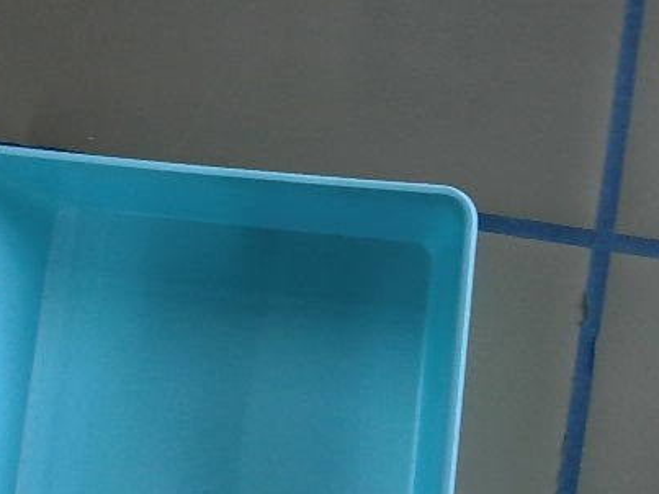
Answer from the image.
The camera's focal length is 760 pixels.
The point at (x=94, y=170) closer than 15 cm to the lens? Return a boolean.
False
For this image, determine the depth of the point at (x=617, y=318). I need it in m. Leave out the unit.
0.414
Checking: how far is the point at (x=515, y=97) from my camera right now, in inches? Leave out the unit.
17.1
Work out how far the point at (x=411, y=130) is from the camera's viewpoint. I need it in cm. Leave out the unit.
43.6
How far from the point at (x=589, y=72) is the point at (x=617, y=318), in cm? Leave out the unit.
13.7
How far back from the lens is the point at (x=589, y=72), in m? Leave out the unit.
0.433
